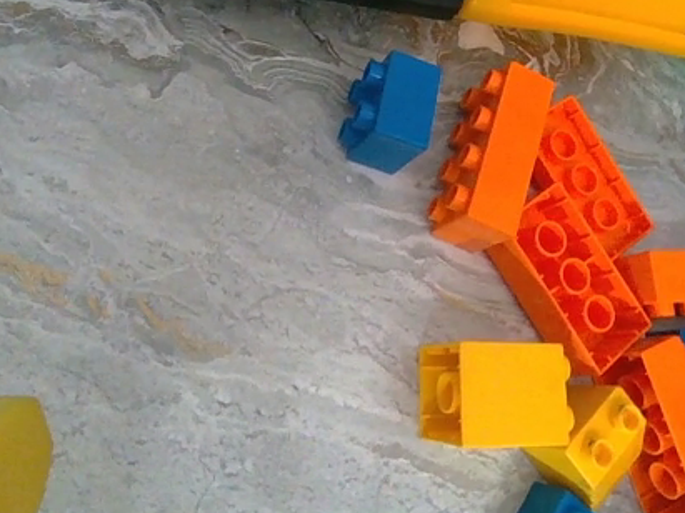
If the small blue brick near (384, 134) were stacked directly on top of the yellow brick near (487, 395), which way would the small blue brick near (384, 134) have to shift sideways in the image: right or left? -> right
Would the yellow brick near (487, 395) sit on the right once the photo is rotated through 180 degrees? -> no
